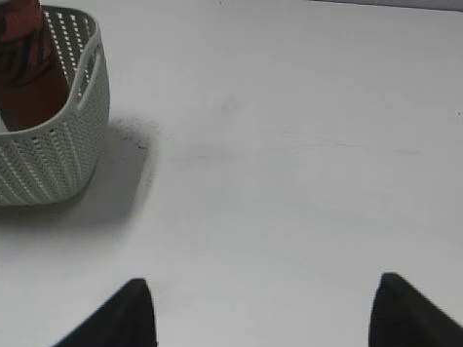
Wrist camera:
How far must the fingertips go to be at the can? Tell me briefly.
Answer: About 11.2 inches.
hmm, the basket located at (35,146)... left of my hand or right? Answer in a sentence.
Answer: I'd say left.
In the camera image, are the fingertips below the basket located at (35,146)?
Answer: Yes.
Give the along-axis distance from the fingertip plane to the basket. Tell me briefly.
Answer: Around 7.9 inches forward.
